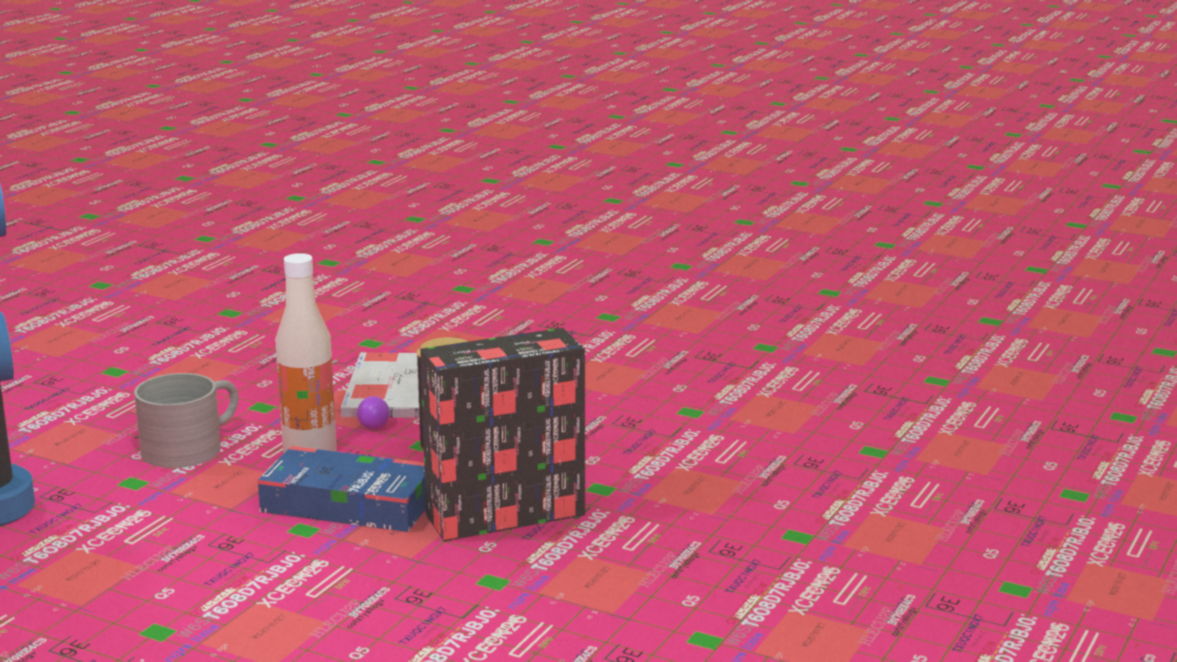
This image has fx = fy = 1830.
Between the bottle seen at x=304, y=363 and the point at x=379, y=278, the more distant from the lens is the point at x=379, y=278.
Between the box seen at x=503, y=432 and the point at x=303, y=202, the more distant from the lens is the point at x=303, y=202.
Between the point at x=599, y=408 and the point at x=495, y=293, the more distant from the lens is the point at x=495, y=293.
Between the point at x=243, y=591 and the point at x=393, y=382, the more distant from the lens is the point at x=393, y=382.
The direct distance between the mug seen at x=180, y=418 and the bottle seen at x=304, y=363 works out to 0.15 m.
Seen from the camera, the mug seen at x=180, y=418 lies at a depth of 2.00 m.
